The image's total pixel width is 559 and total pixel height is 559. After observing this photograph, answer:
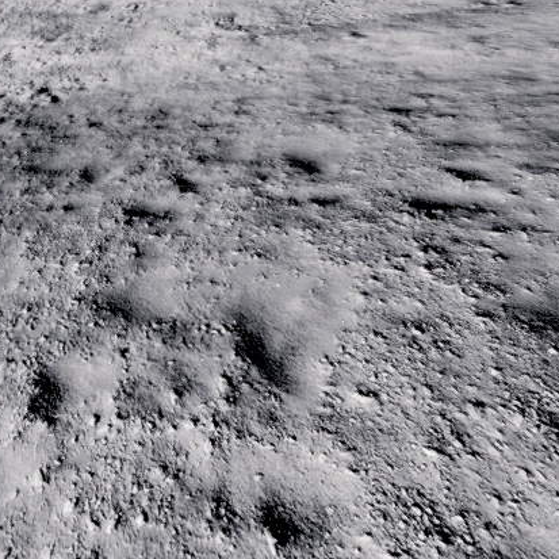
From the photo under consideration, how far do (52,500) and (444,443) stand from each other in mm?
2737

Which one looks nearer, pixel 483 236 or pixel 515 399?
pixel 515 399

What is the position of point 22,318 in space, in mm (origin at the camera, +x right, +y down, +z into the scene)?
(-2888, 439, 4607)

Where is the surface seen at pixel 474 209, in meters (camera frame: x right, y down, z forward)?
(2.30, -0.89, 5.51)

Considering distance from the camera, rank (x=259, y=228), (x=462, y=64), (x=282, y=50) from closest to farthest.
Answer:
(x=259, y=228)
(x=462, y=64)
(x=282, y=50)

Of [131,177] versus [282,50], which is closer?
[131,177]

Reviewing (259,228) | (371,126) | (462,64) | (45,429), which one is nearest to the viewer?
(45,429)

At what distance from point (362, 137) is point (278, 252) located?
12.5ft

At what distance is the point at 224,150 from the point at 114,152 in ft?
8.52

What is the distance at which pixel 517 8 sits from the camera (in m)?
14.9

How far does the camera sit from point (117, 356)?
4.08 meters

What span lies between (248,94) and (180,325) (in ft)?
29.5

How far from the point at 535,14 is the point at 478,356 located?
15.1 meters

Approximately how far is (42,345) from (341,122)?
6914 mm

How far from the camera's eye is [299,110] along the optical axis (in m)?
9.68

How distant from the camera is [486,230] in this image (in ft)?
16.8

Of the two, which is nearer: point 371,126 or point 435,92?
point 371,126

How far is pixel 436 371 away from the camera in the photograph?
3694mm

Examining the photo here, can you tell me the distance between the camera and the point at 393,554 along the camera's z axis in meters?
2.77

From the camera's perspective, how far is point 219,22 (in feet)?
66.2

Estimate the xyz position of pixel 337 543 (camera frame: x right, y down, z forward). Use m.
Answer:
(0.31, 1.51, 2.83)

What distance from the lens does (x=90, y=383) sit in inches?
152

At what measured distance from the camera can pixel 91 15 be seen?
1036 inches
